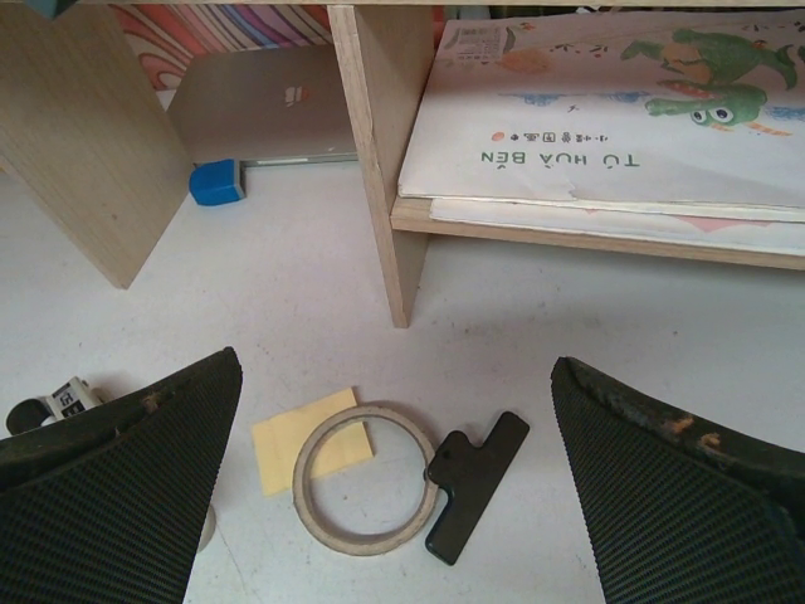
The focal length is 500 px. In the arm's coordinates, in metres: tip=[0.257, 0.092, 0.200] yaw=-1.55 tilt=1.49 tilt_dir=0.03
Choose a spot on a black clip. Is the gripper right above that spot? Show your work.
Black clip: at (468, 472)
Where the gripper would land: (431, 513)
Offset right in the picture ≈ 0.023 m
Offset up in the picture ≈ 0.023 m
Picture right, in the arm's axes = (cos(yaw), sin(yaw)) = (cos(-1.55), sin(-1.55)) = (0.021, -1.000)
Picture up, in the arm's axes = (-sin(yaw), cos(yaw)) = (1.000, 0.021)
Move = offset right × picture right + offset up × picture up = 0.023 × (0.021, -1.000) + 0.023 × (1.000, 0.021) = (0.023, -0.023) m
Goal = tip + move = (0.257, 0.092) + (0.023, -0.023) = (0.280, 0.069) m
Length of the move = √(0.023² + (-0.023)²) = 0.033 m
Lined up (within 0.02 m)? 0.033 ≥ 0.02, so no
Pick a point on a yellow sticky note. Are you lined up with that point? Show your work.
Yellow sticky note: at (278, 437)
Where the gripper would land: (431, 513)
Offset right in the picture ≈ -0.105 m
Offset up in the picture ≈ 0.051 m
Picture right, in the arm's axes = (cos(yaw), sin(yaw)) = (cos(-1.55), sin(-1.55)) = (0.021, -1.000)
Picture up, in the arm's axes = (-sin(yaw), cos(yaw)) = (1.000, 0.021)
Move = offset right × picture right + offset up × picture up = -0.105 × (0.021, -1.000) + 0.051 × (1.000, 0.021) = (0.049, 0.106) m
Goal = tip + move = (0.257, 0.092) + (0.049, 0.106) = (0.306, 0.198) m
Length of the move = √(0.049² + 0.106²) = 0.117 m
Lined up (within 0.02 m)? 0.117 ≥ 0.02, so no
